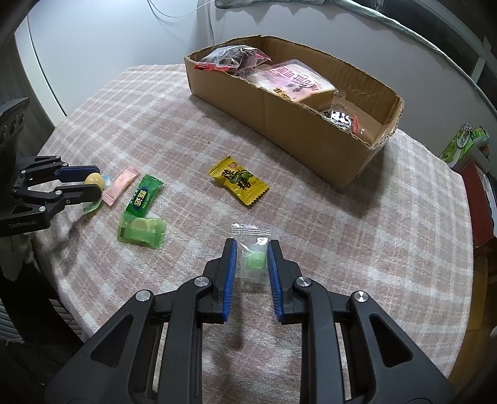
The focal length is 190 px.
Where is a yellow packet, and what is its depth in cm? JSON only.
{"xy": [238, 181], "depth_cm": 16.2}
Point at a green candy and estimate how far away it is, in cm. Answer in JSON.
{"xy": [254, 260], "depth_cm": 11.9}
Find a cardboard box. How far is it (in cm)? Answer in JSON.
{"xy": [298, 124], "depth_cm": 14.7}
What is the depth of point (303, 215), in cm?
15.6
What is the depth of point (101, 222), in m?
0.14
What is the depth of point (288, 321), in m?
0.07
